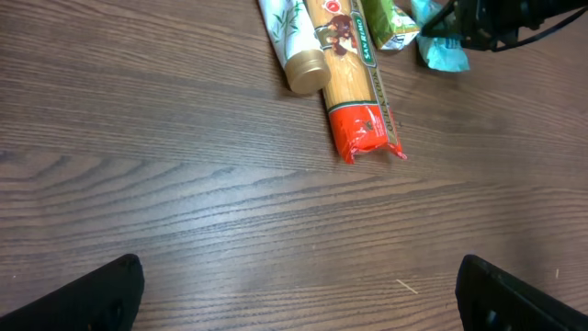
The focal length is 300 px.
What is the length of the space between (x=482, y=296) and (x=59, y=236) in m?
0.285

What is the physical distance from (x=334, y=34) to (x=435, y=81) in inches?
7.66

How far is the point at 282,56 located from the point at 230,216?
184 millimetres

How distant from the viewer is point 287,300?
289mm

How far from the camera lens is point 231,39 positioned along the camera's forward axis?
33.9cm

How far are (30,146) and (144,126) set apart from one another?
87 millimetres

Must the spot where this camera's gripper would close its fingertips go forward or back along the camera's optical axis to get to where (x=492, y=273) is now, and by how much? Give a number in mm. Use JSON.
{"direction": "back", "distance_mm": 18}

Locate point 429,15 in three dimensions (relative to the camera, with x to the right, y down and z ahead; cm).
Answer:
(19.7, -22.3, 43.6)

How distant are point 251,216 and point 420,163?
241 mm

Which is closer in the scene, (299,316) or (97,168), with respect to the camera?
(97,168)

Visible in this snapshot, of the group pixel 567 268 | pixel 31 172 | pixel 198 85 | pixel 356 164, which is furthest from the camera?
pixel 567 268

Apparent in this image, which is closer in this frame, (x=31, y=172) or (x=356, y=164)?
(x=31, y=172)

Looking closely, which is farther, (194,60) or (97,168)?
(194,60)

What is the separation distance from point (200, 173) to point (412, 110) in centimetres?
29.9

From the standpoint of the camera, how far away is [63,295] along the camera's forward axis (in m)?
0.069

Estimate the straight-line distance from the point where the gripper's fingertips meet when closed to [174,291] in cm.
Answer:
20.4

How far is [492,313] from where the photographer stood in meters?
0.072

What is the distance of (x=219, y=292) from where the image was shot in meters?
0.268

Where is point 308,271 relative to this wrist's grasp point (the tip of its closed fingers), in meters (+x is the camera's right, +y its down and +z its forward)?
(0.014, 0.074, 0.209)

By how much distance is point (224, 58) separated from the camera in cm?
32.9

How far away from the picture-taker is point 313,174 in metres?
0.334

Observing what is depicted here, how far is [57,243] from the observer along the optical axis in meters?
0.233

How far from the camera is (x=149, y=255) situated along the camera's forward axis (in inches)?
10.03

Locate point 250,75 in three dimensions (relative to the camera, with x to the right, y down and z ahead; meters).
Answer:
(-0.051, -0.102, 0.336)

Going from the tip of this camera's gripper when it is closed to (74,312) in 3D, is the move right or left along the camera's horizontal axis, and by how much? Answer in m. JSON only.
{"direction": "left", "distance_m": 0.051}

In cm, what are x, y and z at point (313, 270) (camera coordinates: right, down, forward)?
(1.9, 10.7, 30.7)

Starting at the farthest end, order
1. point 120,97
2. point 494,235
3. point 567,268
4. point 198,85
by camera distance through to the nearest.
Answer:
point 567,268, point 494,235, point 198,85, point 120,97
